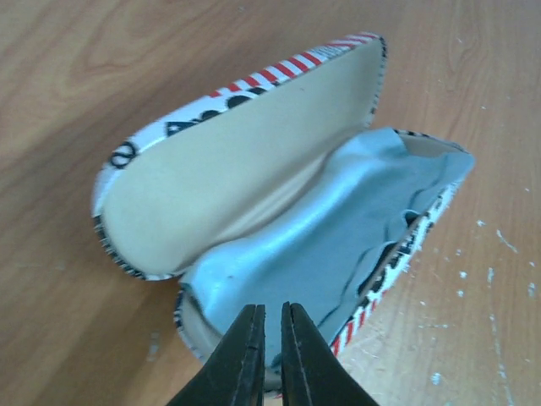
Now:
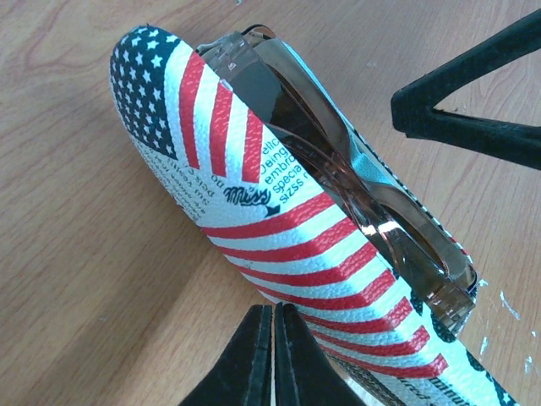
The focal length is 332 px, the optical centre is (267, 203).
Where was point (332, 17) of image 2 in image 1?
[317, 16]
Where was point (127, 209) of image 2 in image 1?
hidden
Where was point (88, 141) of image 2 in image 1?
[140, 122]
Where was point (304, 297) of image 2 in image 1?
moved
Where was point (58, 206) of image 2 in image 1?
hidden
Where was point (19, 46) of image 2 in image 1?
[78, 54]
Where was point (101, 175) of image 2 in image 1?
hidden
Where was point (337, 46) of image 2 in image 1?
[325, 39]
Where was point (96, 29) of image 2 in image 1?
[134, 37]
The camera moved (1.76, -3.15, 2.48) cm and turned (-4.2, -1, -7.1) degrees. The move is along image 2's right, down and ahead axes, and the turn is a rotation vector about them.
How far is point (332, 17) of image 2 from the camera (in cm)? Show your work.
Match in image 1: (317, 16)
Lens distortion: small
Corrected for the turn = (317, 16) rotated by (4.2, 1, 7.1) degrees = (351, -10)
Disparity in y = -10 − 17 = -27 px
Pixels from centre = -10 − 203 = -213 px
Depth = (focal length × move down − pixels from centre × move ahead) / disparity = (332 × (-3.15) − (-213) × 2.48) / (-27) = (-1045.8 − (-528.24)) / (-27) = -517.56 / (-27) = 19.2 cm
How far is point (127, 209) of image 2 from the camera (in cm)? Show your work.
Match in image 1: hidden, so can't triangulate
Estimated depth ≈ 12.3 cm
